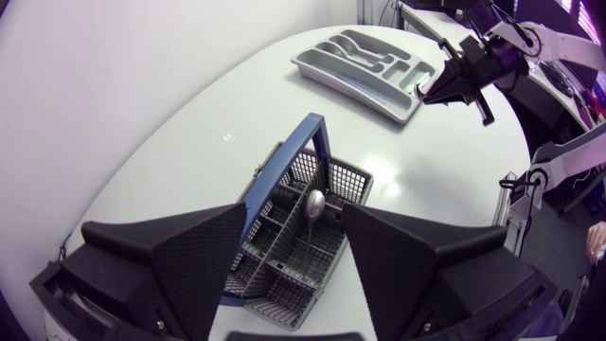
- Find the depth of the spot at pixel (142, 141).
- 23 in.
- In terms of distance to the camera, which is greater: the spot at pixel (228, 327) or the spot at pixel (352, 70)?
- The spot at pixel (352, 70).
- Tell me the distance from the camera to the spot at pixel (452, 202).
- 13 in.
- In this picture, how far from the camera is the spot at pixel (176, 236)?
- 2 in.
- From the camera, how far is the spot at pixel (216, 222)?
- 3 in.
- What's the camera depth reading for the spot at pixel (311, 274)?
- 12 in.
